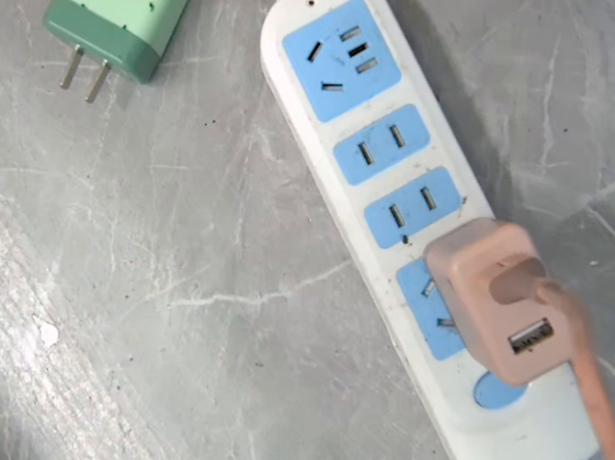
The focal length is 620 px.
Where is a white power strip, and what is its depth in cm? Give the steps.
Pixel: (403, 192)
Endpoints: (357, 265), (486, 202)
Apparent size = √((486 − 357)² + (265 − 202)²) = 144 px
Actual size ≈ 5.1 cm
Depth = focal length × actual size ÷ apparent size = 620 × 5.1 ÷ 144 = 22.0 cm
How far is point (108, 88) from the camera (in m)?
0.261
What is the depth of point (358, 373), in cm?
25.1
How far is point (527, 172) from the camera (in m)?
0.253
